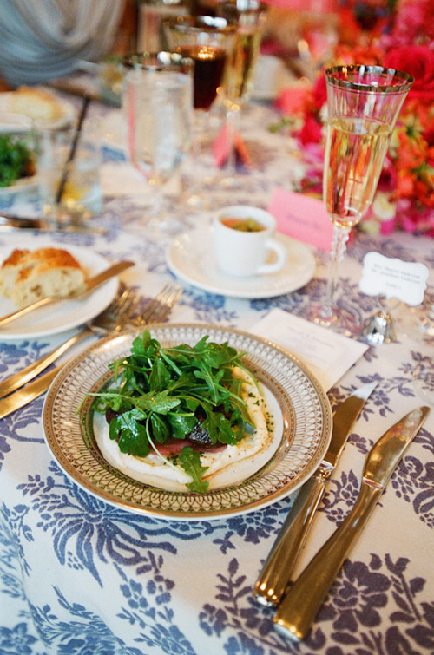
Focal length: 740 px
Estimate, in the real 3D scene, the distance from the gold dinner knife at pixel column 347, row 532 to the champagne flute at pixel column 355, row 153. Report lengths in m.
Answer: about 0.327 m
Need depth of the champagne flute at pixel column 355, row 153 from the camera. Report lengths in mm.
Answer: about 643 mm
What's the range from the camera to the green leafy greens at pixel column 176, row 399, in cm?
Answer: about 51.3 cm
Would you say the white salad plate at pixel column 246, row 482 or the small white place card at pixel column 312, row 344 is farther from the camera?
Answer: the small white place card
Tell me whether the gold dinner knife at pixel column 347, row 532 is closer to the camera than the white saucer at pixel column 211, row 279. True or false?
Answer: true
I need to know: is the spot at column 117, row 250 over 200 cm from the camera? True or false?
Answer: false
